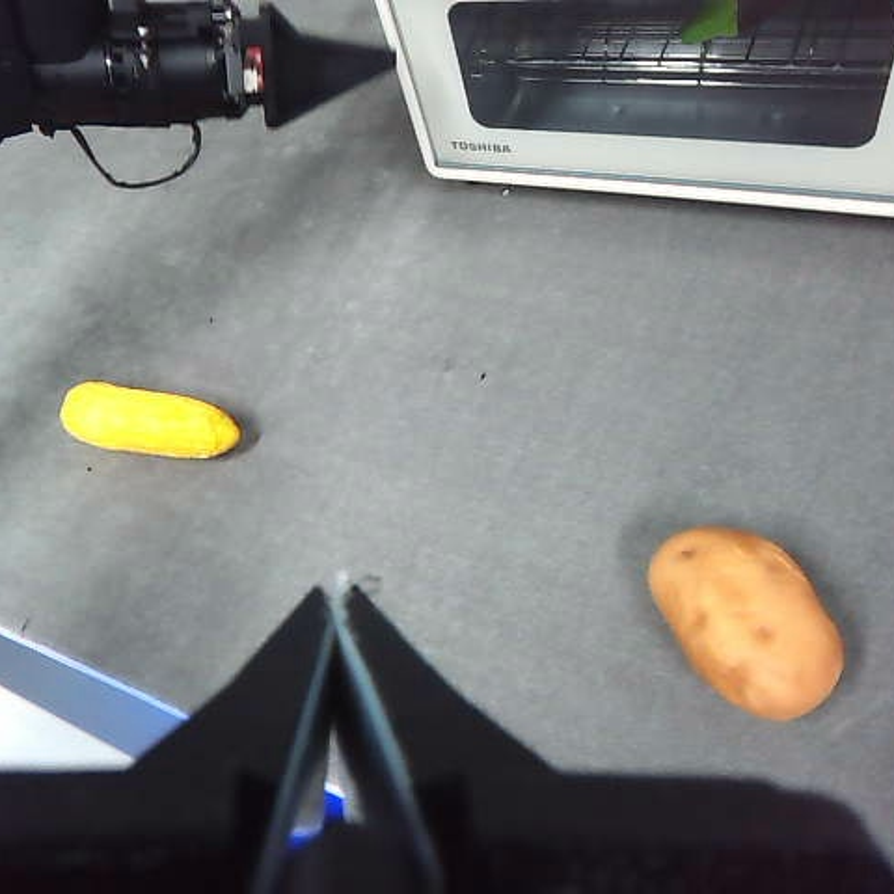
will need to grip the potato located at (745, 619), how wide is it
Measure in millimeters. Roughly is fine. -> 61 millimetres
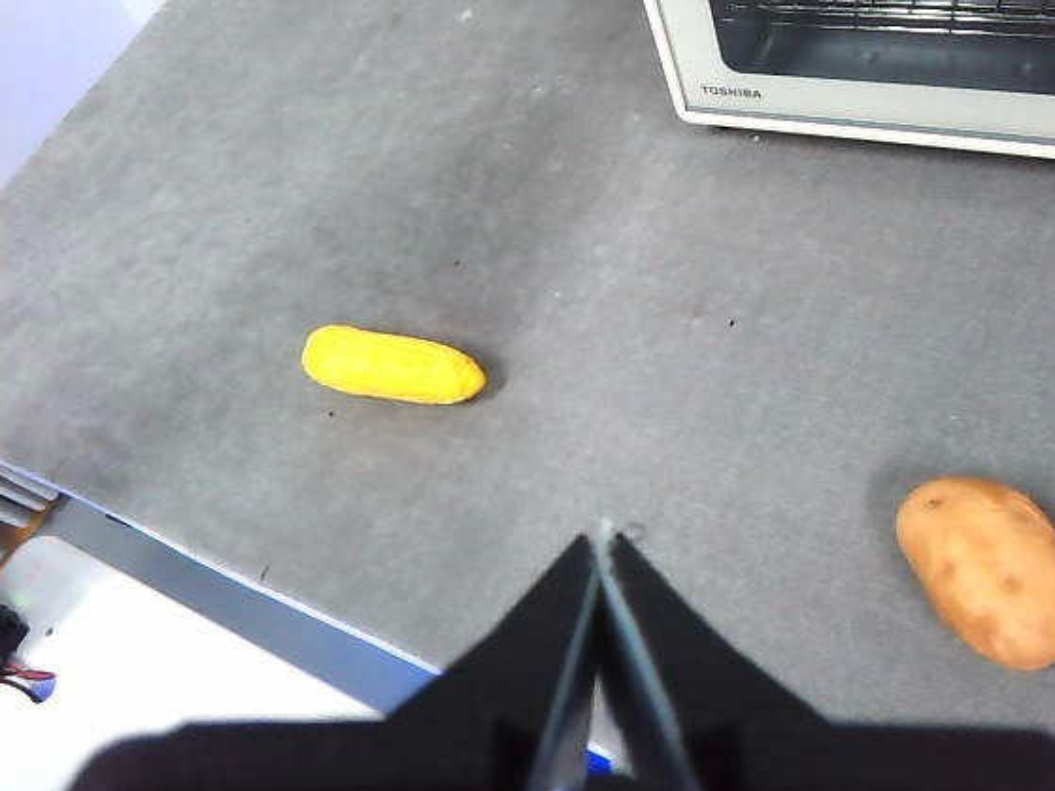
will need to grip the yellow corn cob located at (393, 365), how wide is it
Measure in millimeters. Roughly is fine. -> 43 millimetres
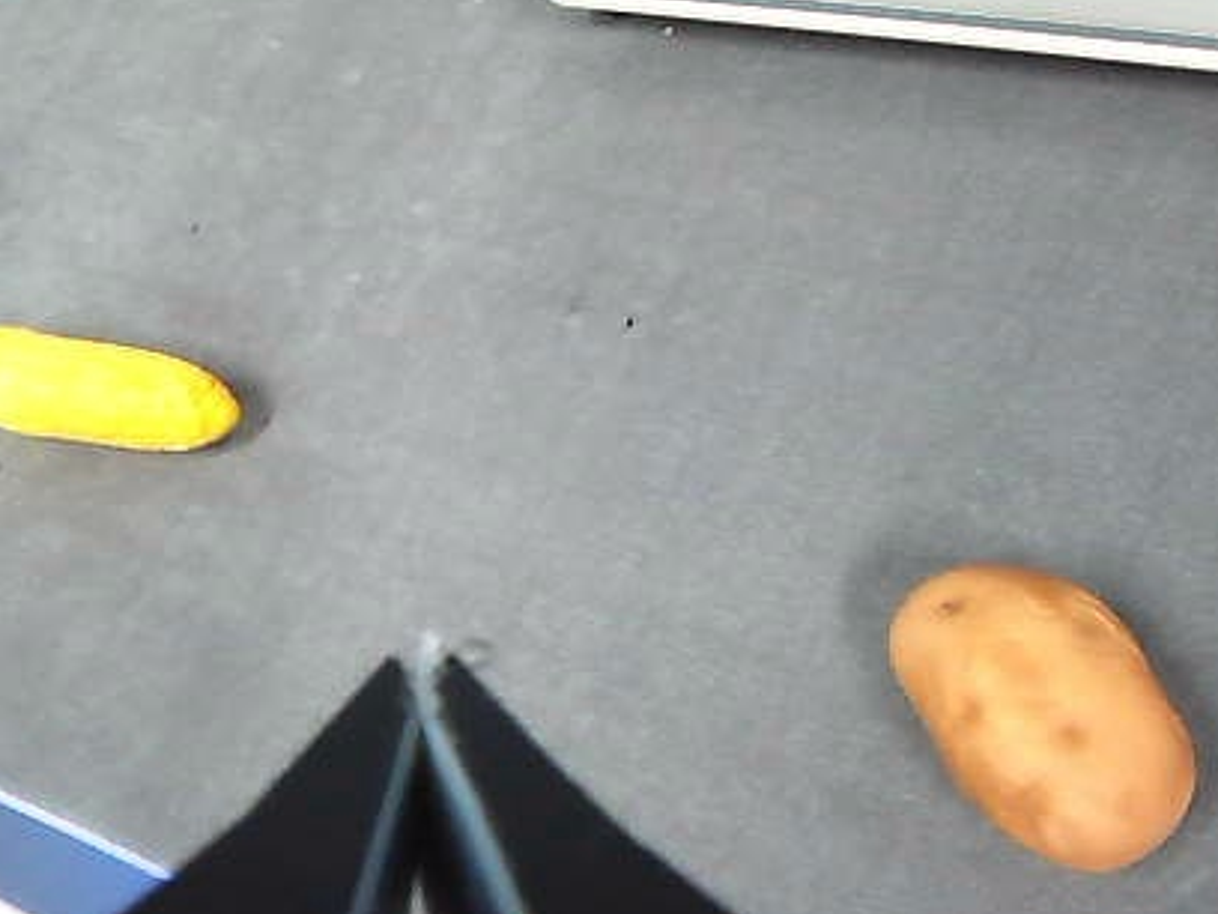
will need to grip the brown potato located at (1046, 709), how wide is it
Measure in millimeters. Roughly is fine. -> 61 millimetres
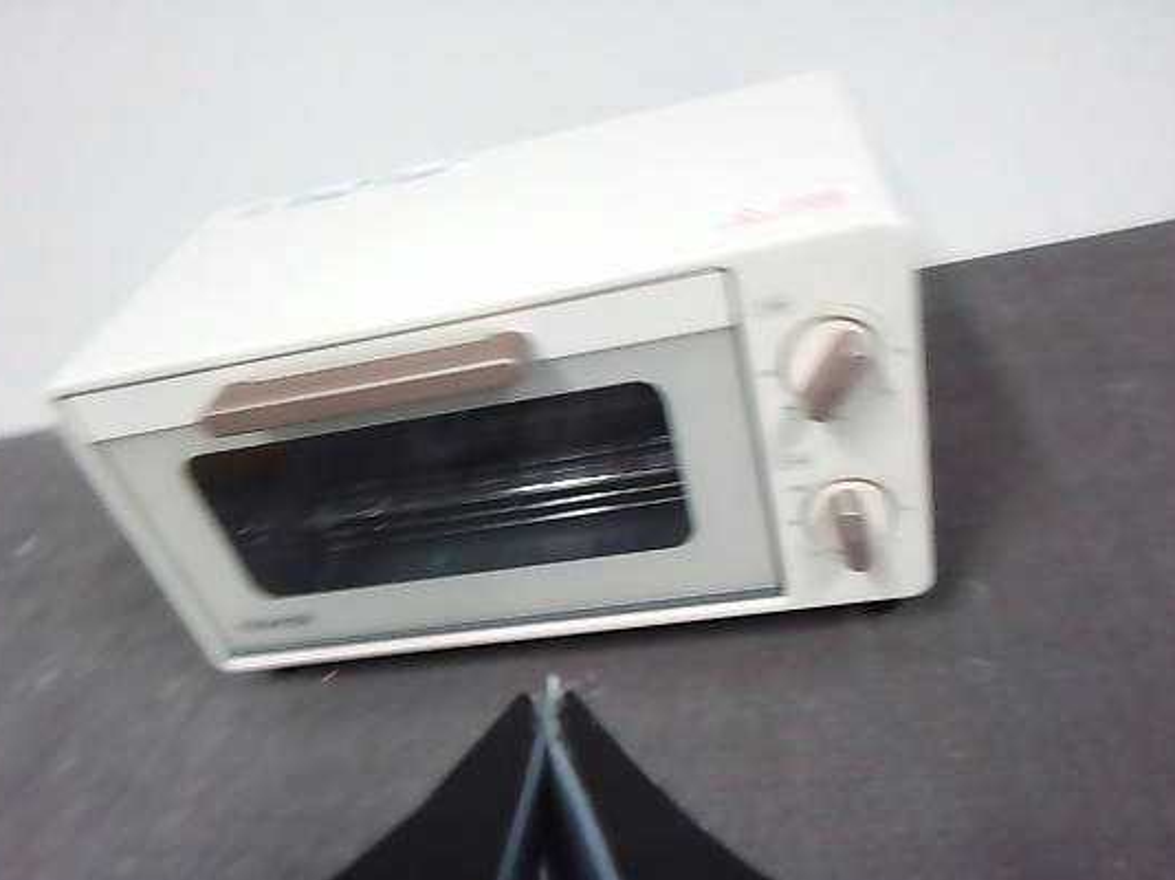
will need to grip the oven located at (487, 397), how wide is it
Measure in millimeters. Roughly is fine. -> 252 millimetres
